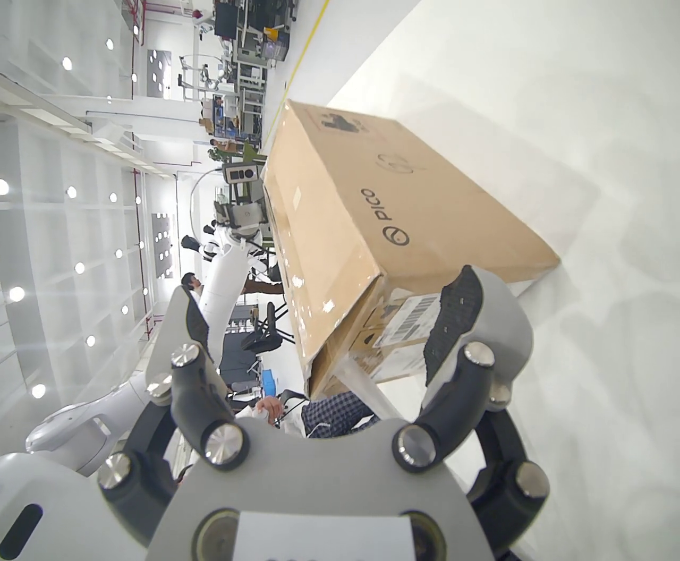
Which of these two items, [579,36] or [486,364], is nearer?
[486,364]

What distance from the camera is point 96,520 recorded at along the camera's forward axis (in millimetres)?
287

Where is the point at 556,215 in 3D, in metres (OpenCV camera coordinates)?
(0.171, -0.040, 0.184)

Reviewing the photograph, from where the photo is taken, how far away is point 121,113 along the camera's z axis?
4672mm

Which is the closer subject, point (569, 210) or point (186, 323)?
point (186, 323)

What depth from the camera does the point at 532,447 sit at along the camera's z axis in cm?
20.6

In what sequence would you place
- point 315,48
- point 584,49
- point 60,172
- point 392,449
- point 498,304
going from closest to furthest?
point 392,449, point 498,304, point 584,49, point 315,48, point 60,172

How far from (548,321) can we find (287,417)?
117.8 cm

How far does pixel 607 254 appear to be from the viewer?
0.155 metres

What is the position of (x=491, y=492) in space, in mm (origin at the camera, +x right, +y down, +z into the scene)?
(41, 59, 61)

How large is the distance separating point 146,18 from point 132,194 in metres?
3.704

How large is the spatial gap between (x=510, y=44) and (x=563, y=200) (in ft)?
0.479

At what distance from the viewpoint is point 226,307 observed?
0.581 meters

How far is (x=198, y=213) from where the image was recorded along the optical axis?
572.5 cm

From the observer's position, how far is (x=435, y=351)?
9.1cm

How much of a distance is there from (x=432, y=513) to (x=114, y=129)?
22.826ft

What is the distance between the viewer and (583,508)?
163mm

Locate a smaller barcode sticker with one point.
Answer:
(409,319)
